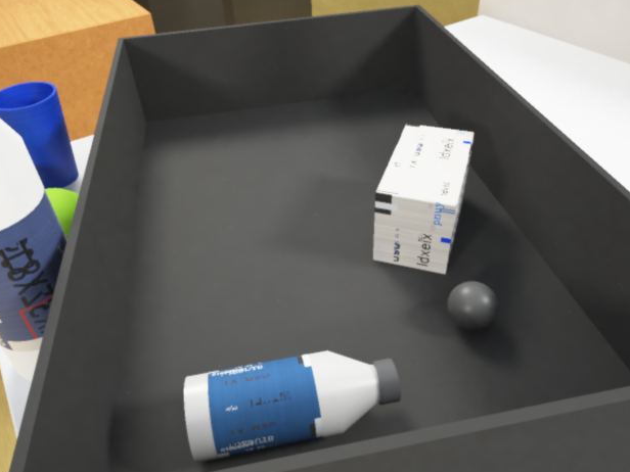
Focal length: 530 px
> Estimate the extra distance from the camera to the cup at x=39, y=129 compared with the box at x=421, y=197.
5 inches
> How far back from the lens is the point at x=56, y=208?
19 inches
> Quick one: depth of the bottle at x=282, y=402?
13 inches
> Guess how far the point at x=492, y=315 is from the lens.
17 inches
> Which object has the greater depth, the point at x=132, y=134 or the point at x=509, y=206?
the point at x=132, y=134
